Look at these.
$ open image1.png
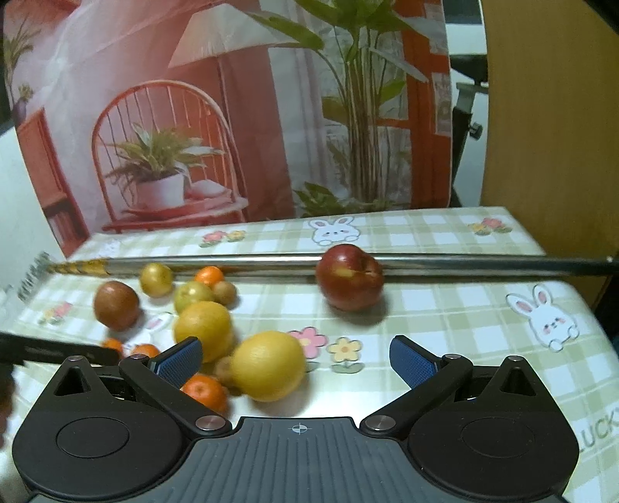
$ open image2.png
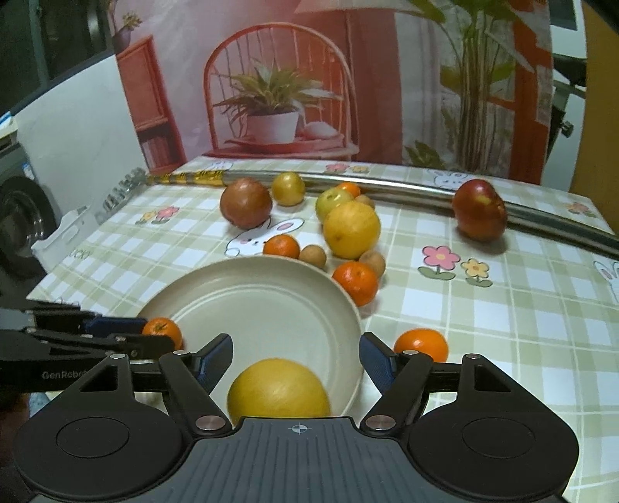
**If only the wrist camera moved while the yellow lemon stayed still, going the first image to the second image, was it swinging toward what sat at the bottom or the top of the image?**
the bottom

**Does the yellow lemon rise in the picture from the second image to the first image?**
no

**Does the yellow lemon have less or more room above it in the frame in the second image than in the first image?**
less

